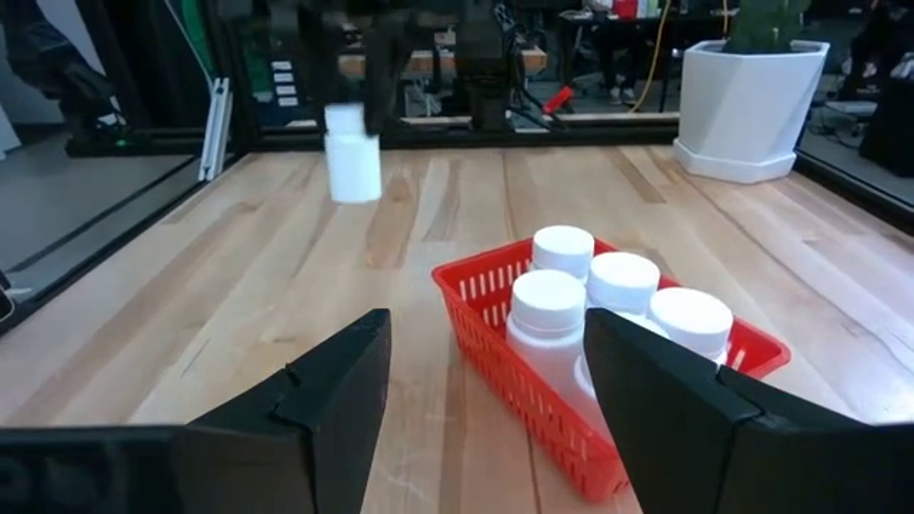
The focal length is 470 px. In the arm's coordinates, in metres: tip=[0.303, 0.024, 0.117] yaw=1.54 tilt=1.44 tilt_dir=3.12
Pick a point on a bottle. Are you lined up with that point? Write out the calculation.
Bottle: pixel (353, 149)
Spot straight below the gripper: below the picture
Gap right in the picture ≈ -0.088 m
Gap up in the picture ≈ 0.254 m
Picture right, in the arm's axes = (cos(yaw), sin(yaw)) = (cos(1.54), sin(1.54)) = (0.031, 1.000)
Picture up, in the arm's axes = (-sin(yaw), cos(yaw)) = (-1.000, 0.031)
Move = gap right × picture right + gap up × picture up = -0.088 × (0.031, 1.000) + 0.254 × (-1.000, 0.031) = (-0.257, -0.080) m
Goal = tip + move = (0.303, 0.024) + (-0.257, -0.080) = (0.046, -0.056) m
Length of the move = √((-0.257)² + (-0.080)²) = 0.269 m
Lined up (within 0.02 m)? 0.269 ≥ 0.02, so no
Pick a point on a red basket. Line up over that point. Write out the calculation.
Red basket: pixel (474, 279)
Spot straight below the gripper: below the picture
Gap right in the picture ≈ -0.004 m
Gap up in the picture ≈ 0.162 m
Picture right, in the arm's axes = (cos(yaw), sin(yaw)) = (cos(1.54), sin(1.54)) = (0.031, 1.000)
Picture up, in the arm's axes = (-sin(yaw), cos(yaw)) = (-1.000, 0.031)
Move = gap right × picture right + gap up × picture up = -0.004 × (0.031, 1.000) + 0.162 × (-1.000, 0.031) = (-0.162, 0.001) m
Goal = tip + move = (0.303, 0.024) + (-0.162, 0.001) = (0.141, 0.025) m
Length of the move = √((-0.162)² + 0.001²) = 0.162 m
Lined up to begin with (within 0.02 m)? 0.162 ≥ 0.02, so no
